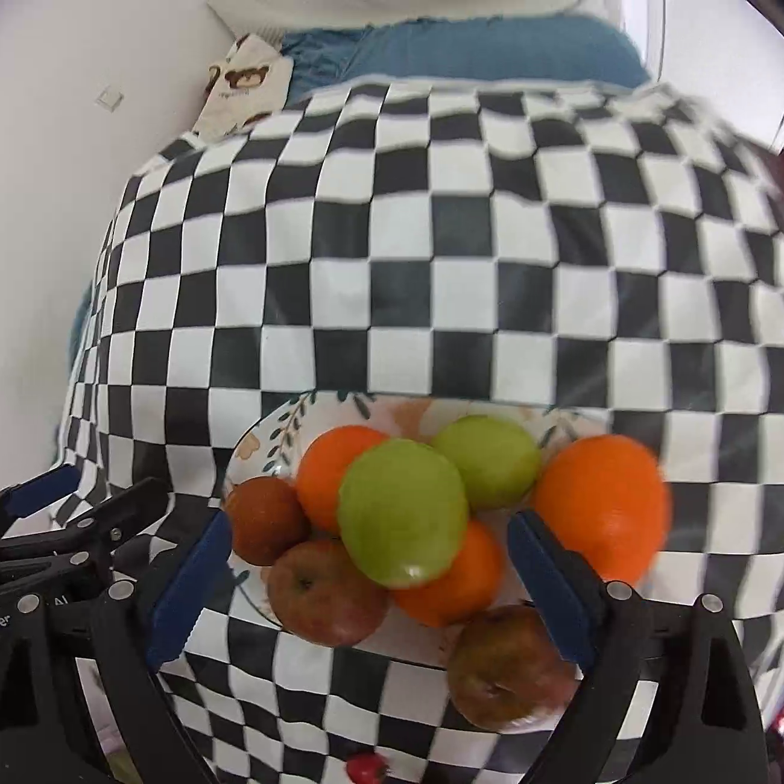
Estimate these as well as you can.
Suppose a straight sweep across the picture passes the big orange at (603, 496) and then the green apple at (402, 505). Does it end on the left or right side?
Left.

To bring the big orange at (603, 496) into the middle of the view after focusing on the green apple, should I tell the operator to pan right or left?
Right.

